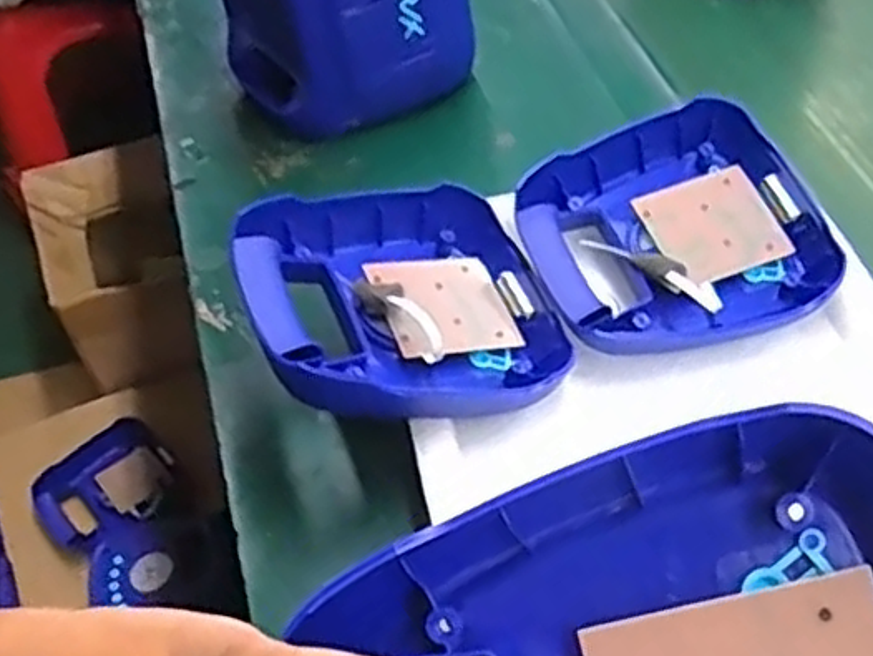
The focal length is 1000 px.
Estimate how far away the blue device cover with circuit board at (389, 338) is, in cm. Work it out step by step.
Endpoints: (241, 301), (547, 304)
True size ≈ 17.8 cm
Size in the image = sqrt((547 - 241)^2 + (304 - 301)^2) = 306 px
Depth = focal length * true size / size in the image = 1000 * 17.8 / 306 = 58.2 cm
